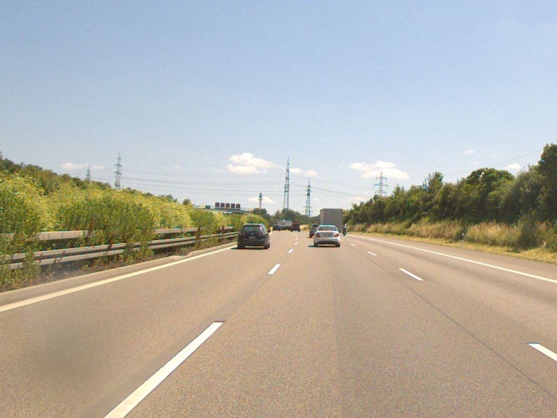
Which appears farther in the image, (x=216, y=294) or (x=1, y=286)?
(x=216, y=294)

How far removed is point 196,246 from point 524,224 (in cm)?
2698

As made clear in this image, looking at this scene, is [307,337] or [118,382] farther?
[307,337]

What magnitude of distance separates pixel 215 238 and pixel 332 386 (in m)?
40.1

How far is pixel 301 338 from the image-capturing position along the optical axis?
10.7 meters

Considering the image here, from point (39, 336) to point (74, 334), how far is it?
1.46 ft

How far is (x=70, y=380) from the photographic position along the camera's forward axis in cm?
788

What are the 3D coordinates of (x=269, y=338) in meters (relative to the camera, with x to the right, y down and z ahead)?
(-0.11, 1.67, 10.70)

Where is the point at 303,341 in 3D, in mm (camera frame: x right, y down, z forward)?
(325, 1671, 10444)

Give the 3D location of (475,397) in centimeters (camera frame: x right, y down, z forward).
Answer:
(175, 160, 690)

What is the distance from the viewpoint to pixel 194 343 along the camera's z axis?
10.5 m

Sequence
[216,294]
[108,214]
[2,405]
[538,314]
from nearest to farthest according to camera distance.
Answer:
1. [2,405]
2. [538,314]
3. [216,294]
4. [108,214]

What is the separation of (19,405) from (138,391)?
3.36ft

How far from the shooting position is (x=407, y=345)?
997cm

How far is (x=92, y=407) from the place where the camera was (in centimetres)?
681

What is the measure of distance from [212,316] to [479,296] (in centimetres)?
680

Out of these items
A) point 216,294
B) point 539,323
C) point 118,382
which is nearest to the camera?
point 118,382

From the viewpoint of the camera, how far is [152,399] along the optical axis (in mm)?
7067

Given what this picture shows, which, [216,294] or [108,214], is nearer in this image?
[216,294]

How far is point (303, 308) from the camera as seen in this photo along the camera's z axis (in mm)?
14441

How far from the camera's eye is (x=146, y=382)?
304 inches

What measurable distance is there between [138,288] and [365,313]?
6719 mm

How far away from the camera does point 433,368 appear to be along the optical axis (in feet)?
27.6
